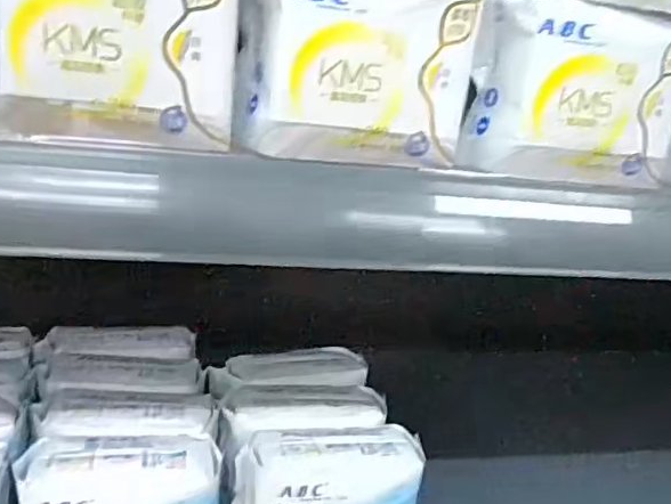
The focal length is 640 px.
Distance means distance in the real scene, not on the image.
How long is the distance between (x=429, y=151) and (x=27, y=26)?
0.177 m

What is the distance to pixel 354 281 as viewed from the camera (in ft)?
3.056

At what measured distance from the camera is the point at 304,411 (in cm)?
39.8

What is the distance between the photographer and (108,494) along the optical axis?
1.032 ft

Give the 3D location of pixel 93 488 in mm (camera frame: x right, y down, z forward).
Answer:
(-121, 118, 313)

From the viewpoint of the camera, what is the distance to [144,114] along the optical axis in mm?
266

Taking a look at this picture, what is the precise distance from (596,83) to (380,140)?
0.108 m

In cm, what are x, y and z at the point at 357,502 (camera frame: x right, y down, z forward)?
(1.2, 13.8, 35.2)

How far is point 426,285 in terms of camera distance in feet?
3.058

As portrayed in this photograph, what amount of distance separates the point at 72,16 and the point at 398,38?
0.441 feet

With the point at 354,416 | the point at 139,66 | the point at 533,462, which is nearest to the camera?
the point at 139,66

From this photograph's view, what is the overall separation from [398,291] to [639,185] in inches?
24.02

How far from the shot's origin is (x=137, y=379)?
1.351ft

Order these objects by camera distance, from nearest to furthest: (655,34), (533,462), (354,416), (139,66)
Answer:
(139,66)
(655,34)
(354,416)
(533,462)

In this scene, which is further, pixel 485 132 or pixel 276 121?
pixel 485 132

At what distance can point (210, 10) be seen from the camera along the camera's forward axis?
0.262m

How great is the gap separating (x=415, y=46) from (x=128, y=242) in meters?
0.174

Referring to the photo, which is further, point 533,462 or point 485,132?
point 533,462

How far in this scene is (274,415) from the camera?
1.275 feet

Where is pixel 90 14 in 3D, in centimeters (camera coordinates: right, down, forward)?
(-9.5, -9.3, 24.7)

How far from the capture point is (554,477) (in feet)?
2.874

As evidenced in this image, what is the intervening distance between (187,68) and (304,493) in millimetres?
227
